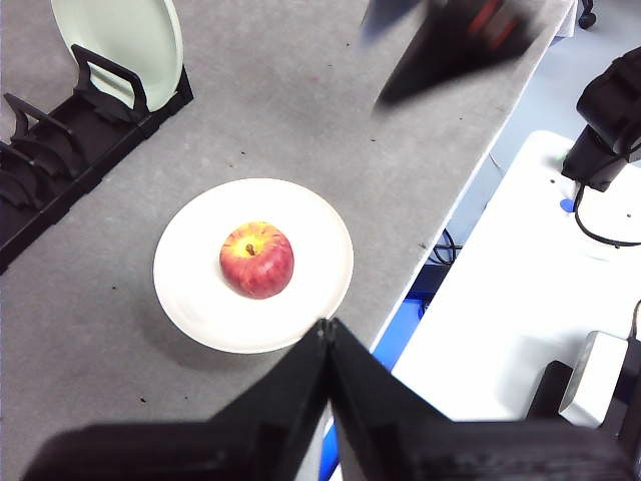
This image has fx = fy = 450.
> Range to the plate @ column 195, row 302?
452mm.
> What's the camera's distance to the spot at column 115, row 150?
534mm.
> Please tell me the depth of the spot at column 55, row 335 as seen from the camera.
444mm.
